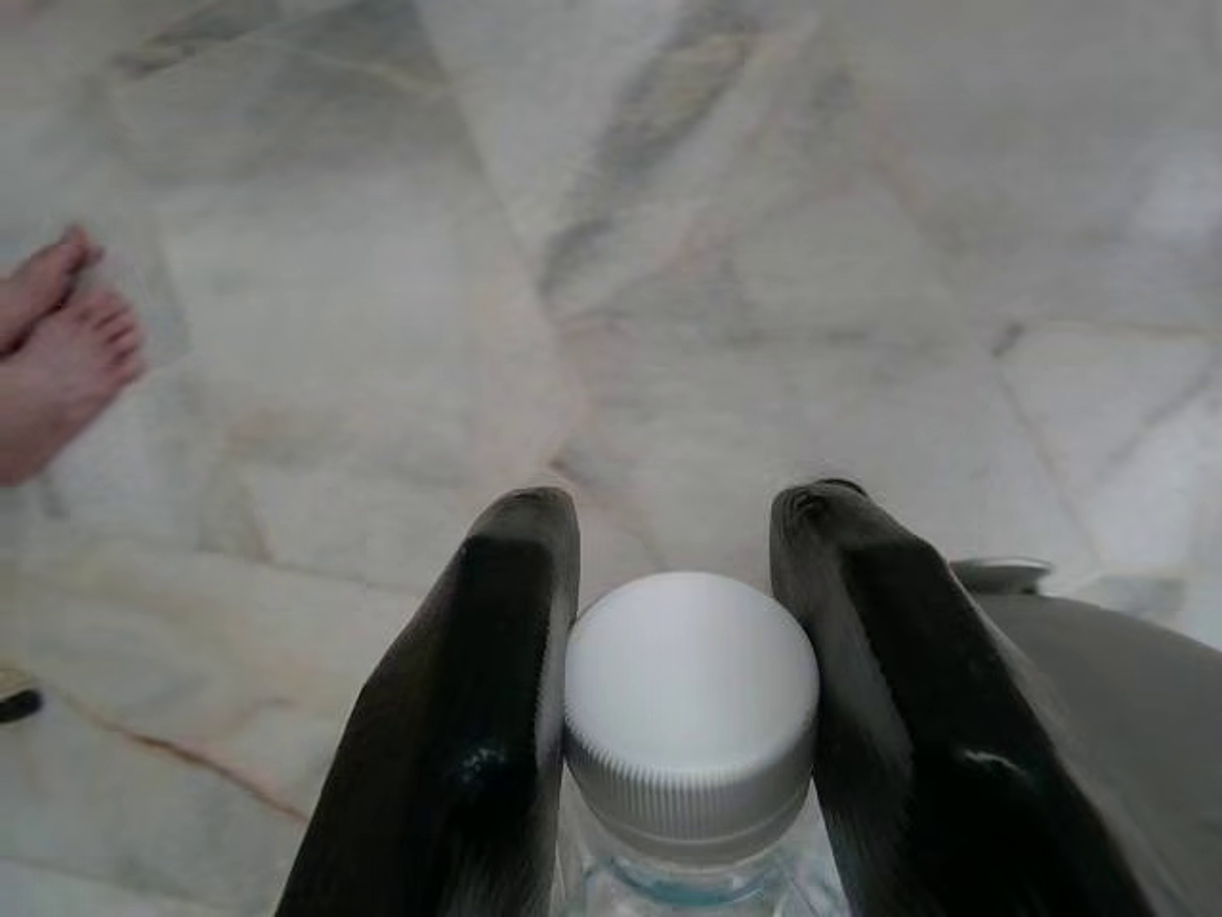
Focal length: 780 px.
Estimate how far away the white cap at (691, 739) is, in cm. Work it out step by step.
Physical size ≈ 3.0 cm
Edge pixels: (691, 572), (691, 862)
Size in the image = 862 − 572 = 290 px
Depth = focal length × physical size / size in the image = 780 × 3.0 / 290 = 8.1 cm
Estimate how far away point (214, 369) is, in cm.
77.8
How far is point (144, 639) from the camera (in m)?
0.80
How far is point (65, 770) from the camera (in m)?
0.82
